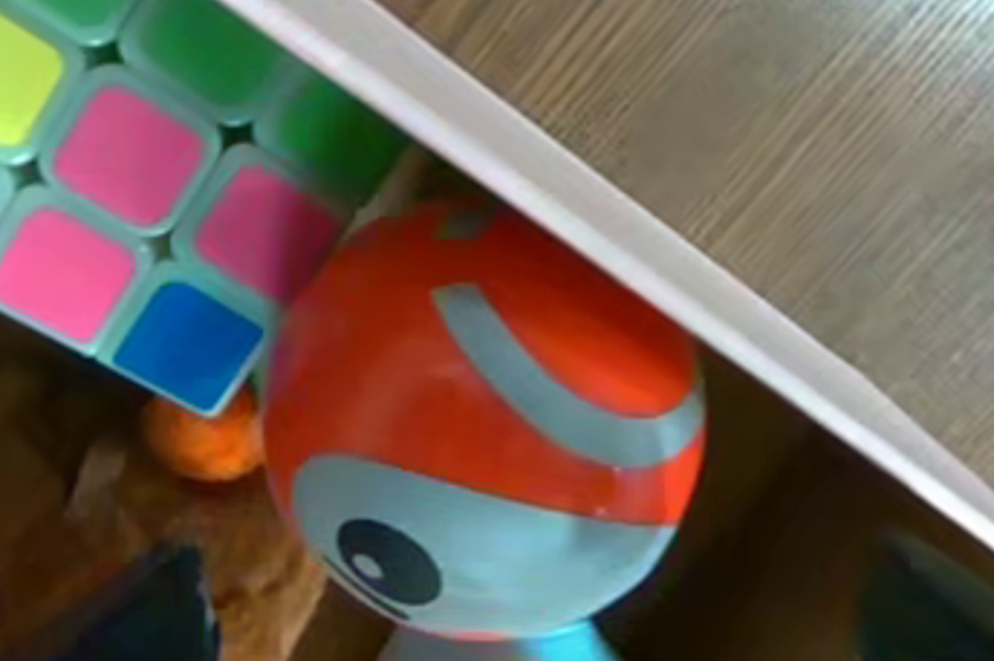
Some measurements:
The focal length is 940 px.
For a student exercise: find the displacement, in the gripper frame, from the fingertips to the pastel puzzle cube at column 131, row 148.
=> 2 inches to the left, 1 inch up, 2 inches forward
